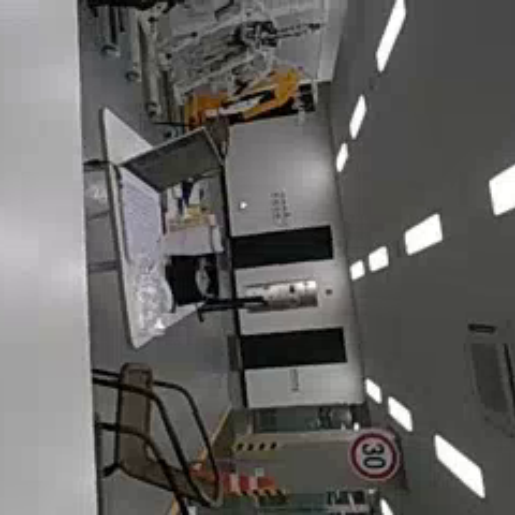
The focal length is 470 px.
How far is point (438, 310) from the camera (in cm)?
491.1
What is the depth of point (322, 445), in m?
7.36
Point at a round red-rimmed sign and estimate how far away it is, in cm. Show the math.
Pixel: (372, 449)
Endpoints: (350, 455), (400, 455)
Size in the image = 400 - 350 = 50 px
Physical size ≈ 44.5 cm
Depth = focal length · physical size / size in the image = 470 · 44.5 / 50 = 418.3 cm
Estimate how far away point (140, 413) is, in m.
1.93
